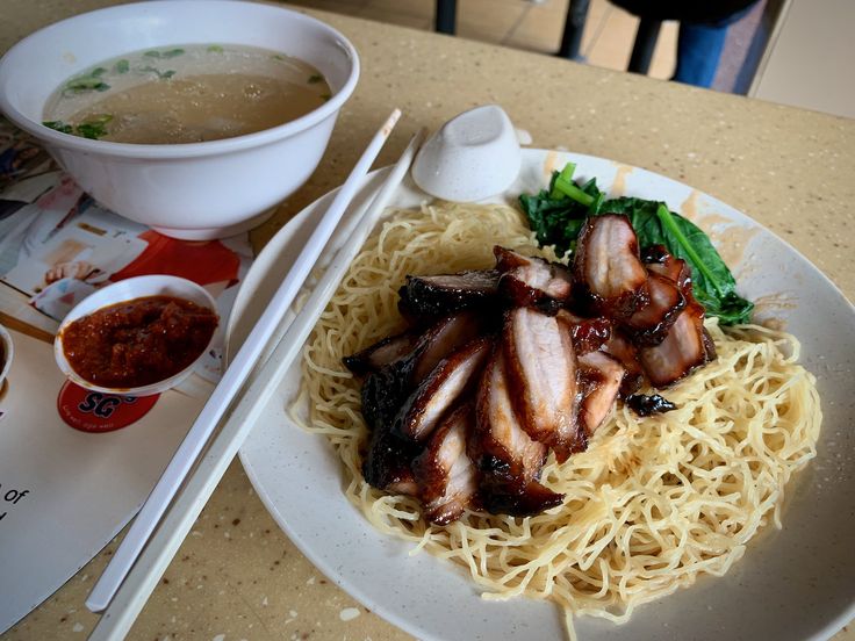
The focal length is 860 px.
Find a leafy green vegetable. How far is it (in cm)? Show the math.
Pixel: (649, 230)
Opposite edges: (522, 195), (752, 304)
Apparent size = √((752 − 522)² + (304 − 195)²) = 255 px
Actual size ≈ 10.7 cm
Distance = focal length × actual size / apparent size = 860 × 10.7 / 255 = 36.1 cm
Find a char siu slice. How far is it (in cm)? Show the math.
Pixel: (505, 451)
Opposite edges: (490, 357), (523, 515)
Apparent size = √((523 − 490)² + (515 − 357)²) = 161 px
Actual size ≈ 5.1 cm
Distance = focal length × actual size / apparent size = 860 × 5.1 / 161 = 27.2 cm
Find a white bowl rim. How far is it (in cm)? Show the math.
Pixel: (119, 300)
Opposite edges: (57, 362), (213, 297)
Apparent size = √((213 − 57)² + (362 − 297)²) = 169 px
Actual size ≈ 6.2 cm
Distance = focal length × actual size / apparent size = 860 × 6.2 / 169 = 31.6 cm
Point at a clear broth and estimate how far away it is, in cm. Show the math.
Pixel: (186, 94)
Opposite edges: (44, 110), (328, 85)
Apparent size = √((328 − 44)² + (110 − 85)²) = 285 px
Actual size ≈ 12.0 cm
Distance = focal length × actual size / apparent size = 860 × 12.0 / 285 = 36.2 cm
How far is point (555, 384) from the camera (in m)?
0.276
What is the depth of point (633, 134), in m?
0.462
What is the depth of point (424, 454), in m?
0.269
